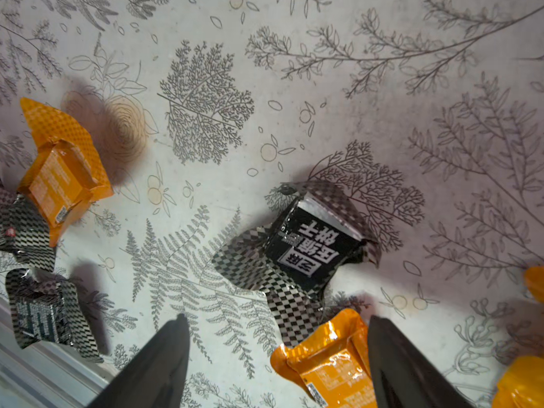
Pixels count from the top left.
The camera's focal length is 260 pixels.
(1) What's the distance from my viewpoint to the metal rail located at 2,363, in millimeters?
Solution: It's 270 millimeters away.
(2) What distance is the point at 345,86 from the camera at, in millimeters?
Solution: I'd estimate 120 millimeters.
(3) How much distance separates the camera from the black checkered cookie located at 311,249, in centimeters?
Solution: It's about 11.9 centimeters away.
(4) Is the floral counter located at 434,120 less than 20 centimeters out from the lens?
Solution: Yep.
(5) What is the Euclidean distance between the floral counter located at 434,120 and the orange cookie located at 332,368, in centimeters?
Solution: That's roughly 11.6 centimeters.
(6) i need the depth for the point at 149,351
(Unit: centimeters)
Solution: It's roughly 7.9 centimeters from the lens.
